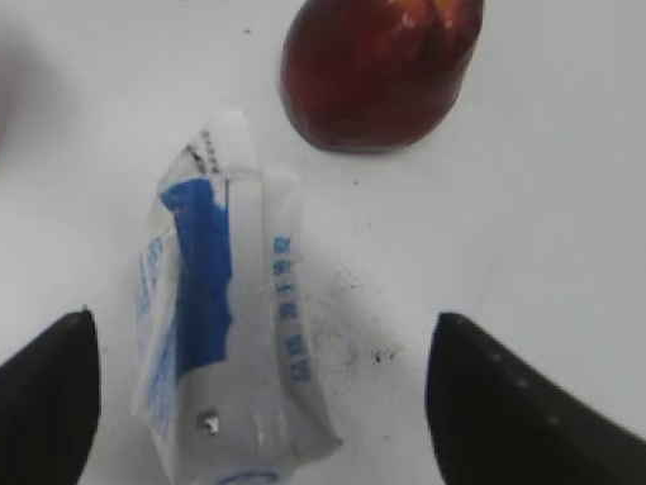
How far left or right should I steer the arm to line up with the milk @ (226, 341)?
0.8 centimeters left

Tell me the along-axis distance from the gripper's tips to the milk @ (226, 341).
around 0.7 centimeters

